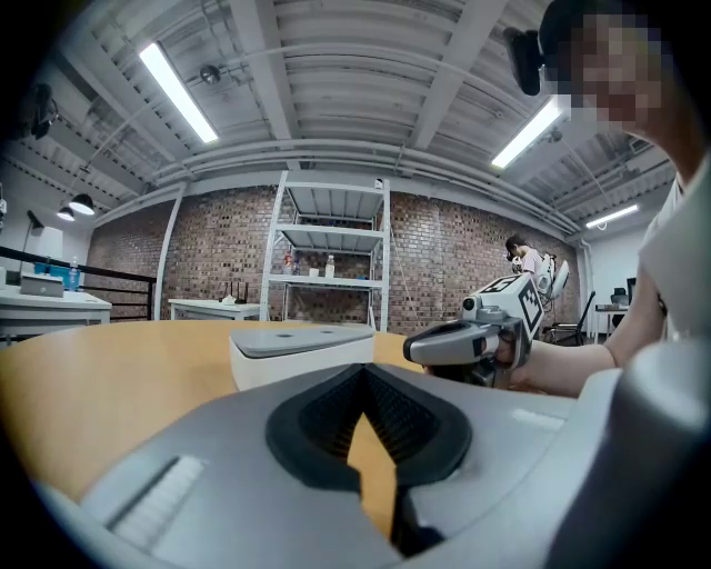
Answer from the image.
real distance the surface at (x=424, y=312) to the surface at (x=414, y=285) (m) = 0.38
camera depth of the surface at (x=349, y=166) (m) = 2.03
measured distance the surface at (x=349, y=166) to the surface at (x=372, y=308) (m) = 1.93
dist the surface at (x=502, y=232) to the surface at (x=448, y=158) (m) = 1.56
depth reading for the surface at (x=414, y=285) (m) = 2.02
